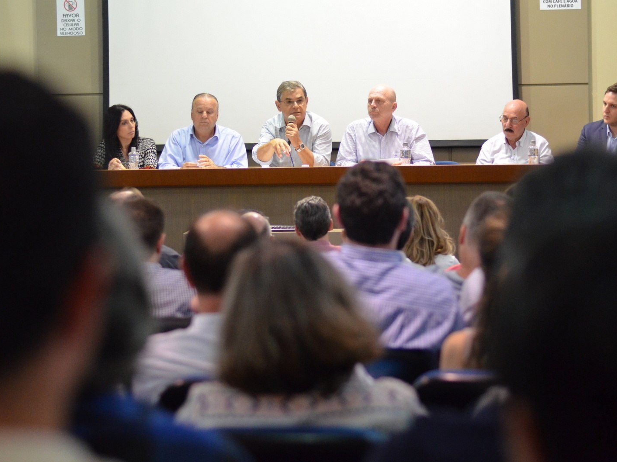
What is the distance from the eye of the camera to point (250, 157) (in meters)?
13.2

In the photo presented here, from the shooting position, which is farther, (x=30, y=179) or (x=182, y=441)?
(x=182, y=441)

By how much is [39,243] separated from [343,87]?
40.8ft

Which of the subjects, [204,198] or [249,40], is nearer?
[204,198]

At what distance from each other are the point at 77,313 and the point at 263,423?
152 cm

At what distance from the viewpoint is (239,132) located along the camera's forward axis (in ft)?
43.3

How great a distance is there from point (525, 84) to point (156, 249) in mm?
8826

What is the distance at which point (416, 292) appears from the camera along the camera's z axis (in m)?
3.50

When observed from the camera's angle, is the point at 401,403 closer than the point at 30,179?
No

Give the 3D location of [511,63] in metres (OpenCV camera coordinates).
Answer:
(1.93, -1.60, 12.81)

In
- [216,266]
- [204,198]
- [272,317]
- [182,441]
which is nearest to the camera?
[182,441]

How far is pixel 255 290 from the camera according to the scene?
2.36 meters

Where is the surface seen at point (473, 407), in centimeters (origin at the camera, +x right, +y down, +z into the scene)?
(29, 31, 234)

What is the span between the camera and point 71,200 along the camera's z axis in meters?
0.78

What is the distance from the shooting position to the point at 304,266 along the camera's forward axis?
2422mm

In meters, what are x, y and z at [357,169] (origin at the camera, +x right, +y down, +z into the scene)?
(0.15, -0.19, 4.10)

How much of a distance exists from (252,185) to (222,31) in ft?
14.6

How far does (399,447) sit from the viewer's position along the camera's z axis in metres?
1.32

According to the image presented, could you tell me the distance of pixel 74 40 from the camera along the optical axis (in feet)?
43.2

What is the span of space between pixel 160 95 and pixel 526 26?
11.8 feet

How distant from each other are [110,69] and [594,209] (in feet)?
41.0

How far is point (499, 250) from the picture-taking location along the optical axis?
1209 millimetres

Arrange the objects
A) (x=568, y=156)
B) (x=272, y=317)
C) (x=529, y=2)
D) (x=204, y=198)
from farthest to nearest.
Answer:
(x=529, y=2) > (x=204, y=198) > (x=272, y=317) > (x=568, y=156)
